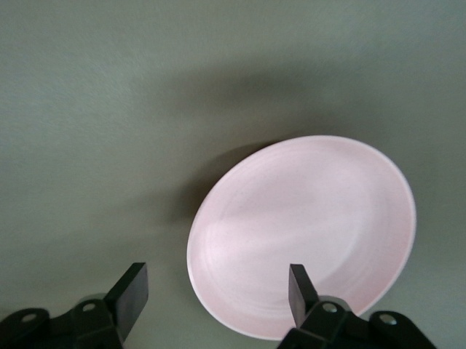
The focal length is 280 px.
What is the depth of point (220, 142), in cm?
22.7
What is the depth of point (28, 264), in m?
0.23
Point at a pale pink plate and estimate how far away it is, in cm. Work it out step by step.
Pixel: (322, 203)
Opposite edges: (187, 268), (413, 199)
Apparent span = sqrt((413 - 187)^2 + (268 - 199)^2) = 236 px
Physical span ≈ 19.5 cm
Depth = focal length * physical span / apparent span = 280 * 19.5 / 236 = 23.1 cm
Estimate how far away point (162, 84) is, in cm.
20.8
